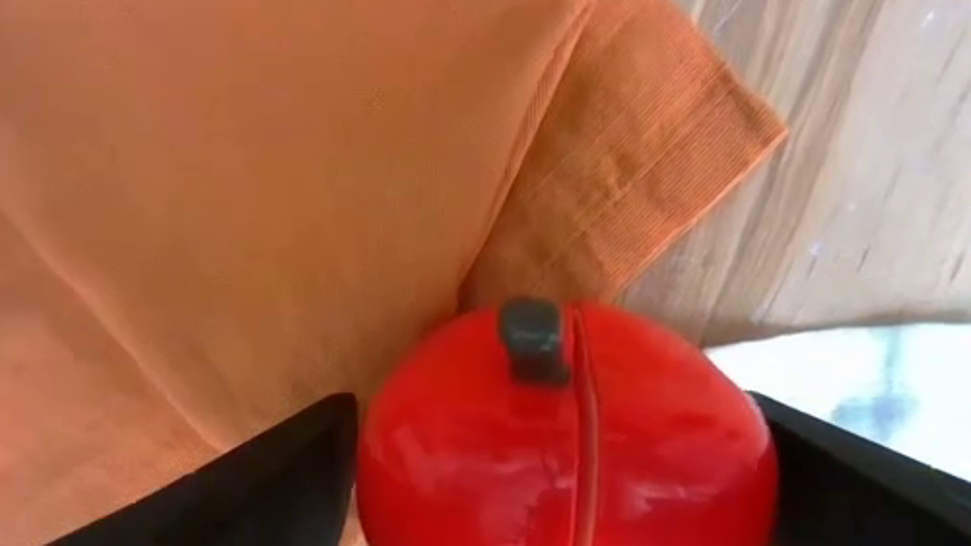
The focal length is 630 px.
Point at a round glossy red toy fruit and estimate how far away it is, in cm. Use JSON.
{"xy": [566, 482], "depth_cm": 7.5}
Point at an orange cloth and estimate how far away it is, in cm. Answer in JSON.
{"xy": [206, 212], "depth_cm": 12.2}
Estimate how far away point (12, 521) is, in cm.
13.9
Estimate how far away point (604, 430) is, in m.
0.08
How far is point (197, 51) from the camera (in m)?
0.12
